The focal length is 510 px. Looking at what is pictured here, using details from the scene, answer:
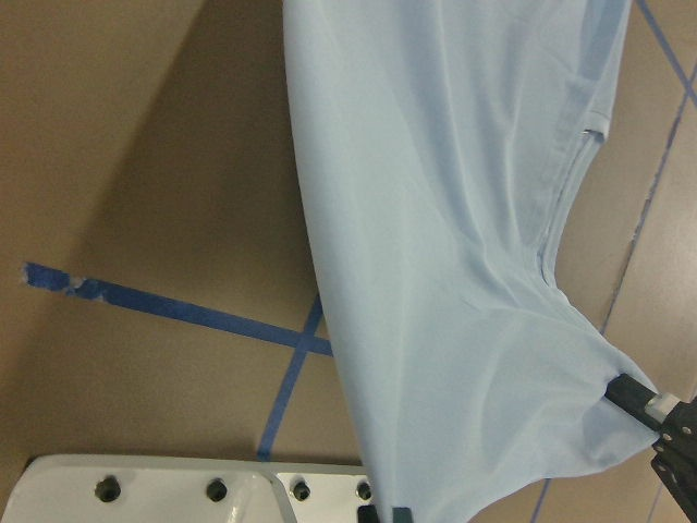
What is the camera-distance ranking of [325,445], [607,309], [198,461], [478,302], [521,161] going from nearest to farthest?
[198,461], [325,445], [478,302], [521,161], [607,309]

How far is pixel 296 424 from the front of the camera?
0.323 m

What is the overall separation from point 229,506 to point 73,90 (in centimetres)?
22.6

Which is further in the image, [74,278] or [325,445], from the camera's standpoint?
[325,445]

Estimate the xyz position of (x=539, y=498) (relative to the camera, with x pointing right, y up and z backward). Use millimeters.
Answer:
(206, -253, -547)

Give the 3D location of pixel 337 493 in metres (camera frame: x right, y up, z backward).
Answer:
(-0.008, -0.152, -0.338)

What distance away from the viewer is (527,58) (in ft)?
1.266

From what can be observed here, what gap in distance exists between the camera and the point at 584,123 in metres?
0.446

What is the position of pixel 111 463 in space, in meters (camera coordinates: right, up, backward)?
(-0.117, -0.098, -0.248)

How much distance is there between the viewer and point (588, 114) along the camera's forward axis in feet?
1.467

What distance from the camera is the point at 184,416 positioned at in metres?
0.277

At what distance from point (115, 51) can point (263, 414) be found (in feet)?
0.687

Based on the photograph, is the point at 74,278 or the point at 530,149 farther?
the point at 530,149

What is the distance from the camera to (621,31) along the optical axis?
1.457 ft

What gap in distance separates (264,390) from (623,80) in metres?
0.450

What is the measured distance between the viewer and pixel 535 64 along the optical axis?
394mm

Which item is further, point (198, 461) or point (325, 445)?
point (325, 445)

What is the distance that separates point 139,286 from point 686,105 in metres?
0.636

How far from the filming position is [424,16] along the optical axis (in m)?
0.306

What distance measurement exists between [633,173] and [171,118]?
49.3 centimetres

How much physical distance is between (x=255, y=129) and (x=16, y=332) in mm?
148

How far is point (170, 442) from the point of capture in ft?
0.901

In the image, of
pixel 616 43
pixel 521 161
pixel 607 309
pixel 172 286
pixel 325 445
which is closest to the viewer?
pixel 172 286
